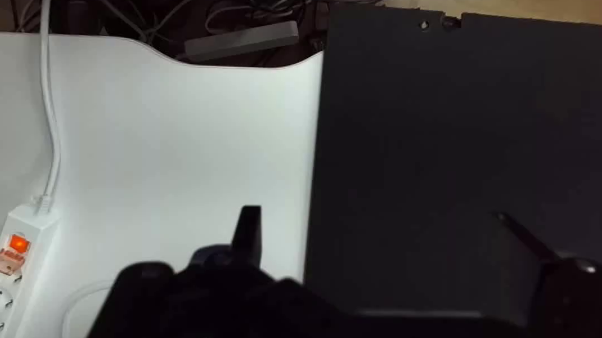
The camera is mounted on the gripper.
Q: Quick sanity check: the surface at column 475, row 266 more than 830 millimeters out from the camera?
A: No
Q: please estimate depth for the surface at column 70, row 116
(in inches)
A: Approx. 20.6 inches
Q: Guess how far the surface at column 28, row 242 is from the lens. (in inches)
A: Approx. 20.5 inches
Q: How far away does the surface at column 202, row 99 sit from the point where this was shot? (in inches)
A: Approx. 20.6 inches
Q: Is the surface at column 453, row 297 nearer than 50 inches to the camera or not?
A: Yes
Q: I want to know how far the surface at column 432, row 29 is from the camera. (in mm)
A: Approx. 520 millimeters
